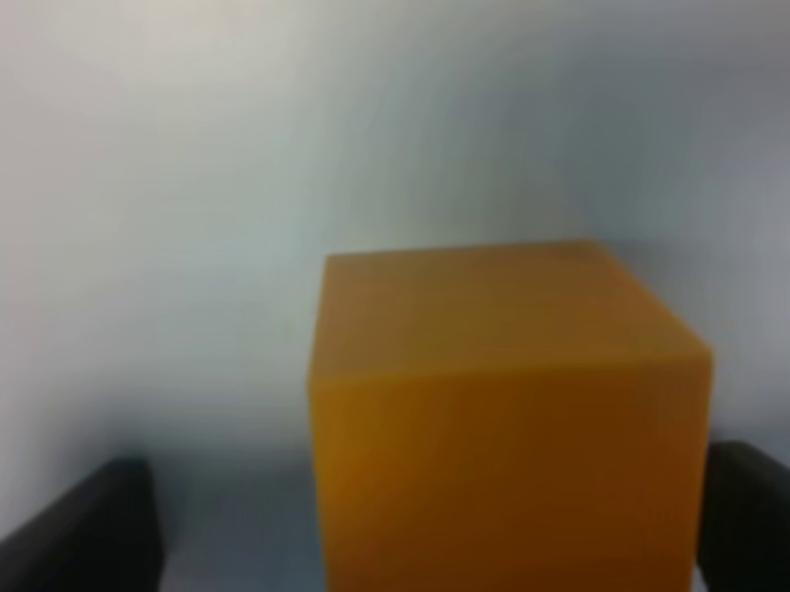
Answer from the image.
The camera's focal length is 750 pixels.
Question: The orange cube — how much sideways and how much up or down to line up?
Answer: Roughly 9 millimetres right and 27 millimetres up.

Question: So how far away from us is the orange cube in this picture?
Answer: Estimated at 87 millimetres.

